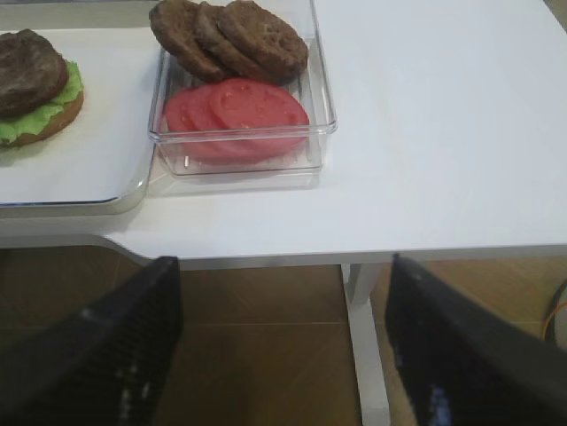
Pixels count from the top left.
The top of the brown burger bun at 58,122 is 1.9 cm above the work surface.
